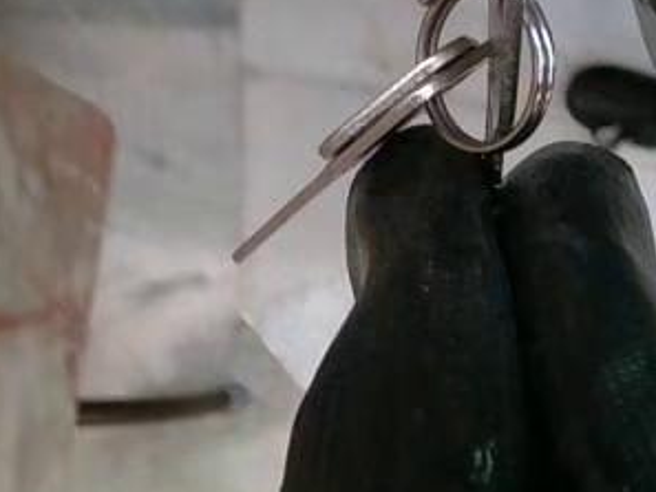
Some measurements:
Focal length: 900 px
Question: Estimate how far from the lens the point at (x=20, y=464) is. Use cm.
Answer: 57.4 centimeters

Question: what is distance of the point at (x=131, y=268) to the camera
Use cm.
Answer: 86.0 centimeters

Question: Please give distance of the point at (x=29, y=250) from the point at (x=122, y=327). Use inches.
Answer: 12.2 inches

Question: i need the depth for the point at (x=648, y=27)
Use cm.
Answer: 52.4 centimeters

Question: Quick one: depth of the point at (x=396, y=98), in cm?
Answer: 10.0 centimeters

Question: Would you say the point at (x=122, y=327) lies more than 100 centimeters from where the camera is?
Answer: no

